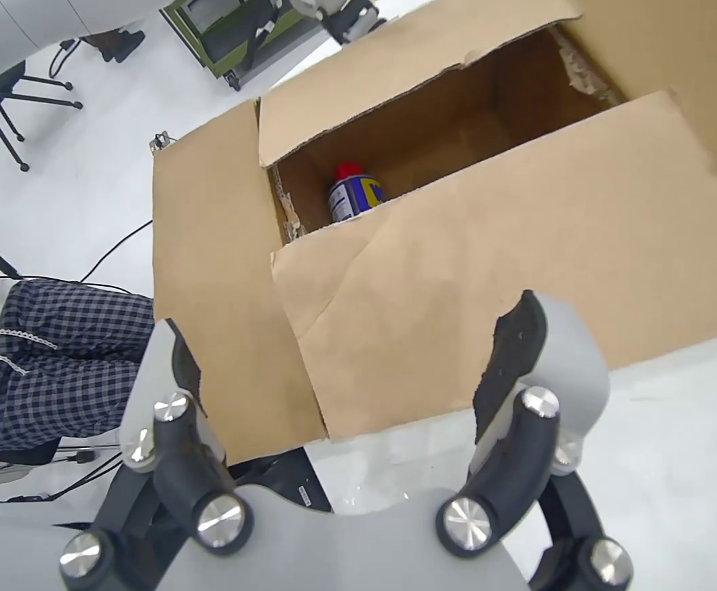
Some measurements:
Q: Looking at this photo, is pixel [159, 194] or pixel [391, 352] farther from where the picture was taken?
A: Of pixel [159, 194] and pixel [391, 352], the one with the larger depth is pixel [159, 194].
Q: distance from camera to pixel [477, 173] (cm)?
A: The z-distance from the camera to pixel [477, 173] is 19.8 cm.
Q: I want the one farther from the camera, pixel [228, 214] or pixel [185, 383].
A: Of pixel [228, 214] and pixel [185, 383], the camera is farther from pixel [228, 214].
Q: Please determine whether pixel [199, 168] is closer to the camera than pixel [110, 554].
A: no
